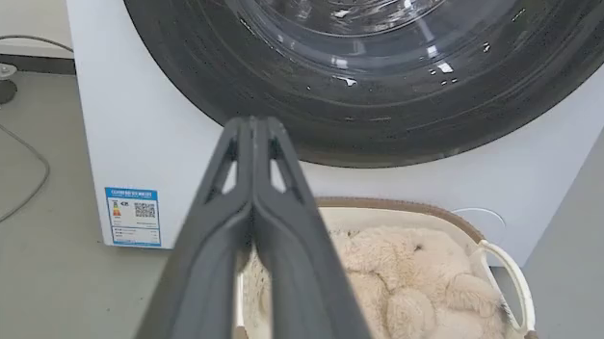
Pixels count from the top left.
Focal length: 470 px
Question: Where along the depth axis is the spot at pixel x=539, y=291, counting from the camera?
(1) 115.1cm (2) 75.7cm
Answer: 2

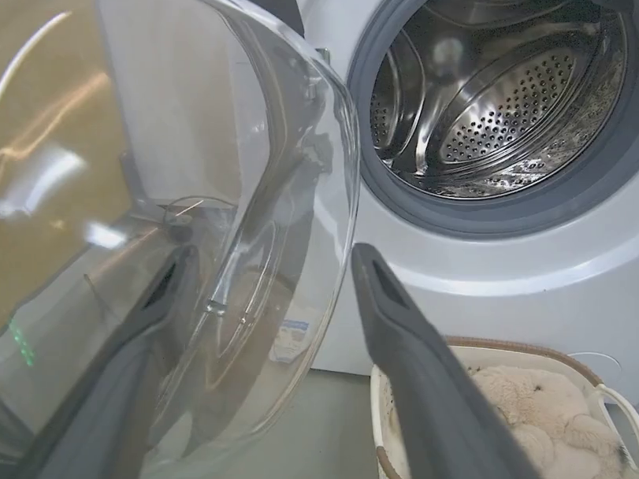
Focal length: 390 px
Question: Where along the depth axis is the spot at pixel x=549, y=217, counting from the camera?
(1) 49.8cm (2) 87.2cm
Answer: 1

